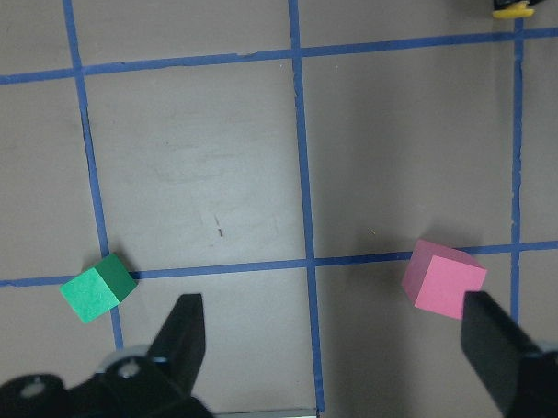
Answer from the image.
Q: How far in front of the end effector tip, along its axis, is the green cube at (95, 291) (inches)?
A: That'd be 11 in.
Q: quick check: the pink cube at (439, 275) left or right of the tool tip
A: right
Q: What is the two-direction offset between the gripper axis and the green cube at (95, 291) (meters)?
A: The in-plane displacement from the gripper axis to the green cube at (95, 291) amounts to 0.24 m to the left and 0.12 m down.
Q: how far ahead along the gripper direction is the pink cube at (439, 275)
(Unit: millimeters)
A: The pink cube at (439, 275) is 269 mm ahead.
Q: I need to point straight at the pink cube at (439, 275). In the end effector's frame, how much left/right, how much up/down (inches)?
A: The sideways and vertical offset from the gripper's axis to the pink cube at (439, 275) is 5 in to the right and 4 in down.
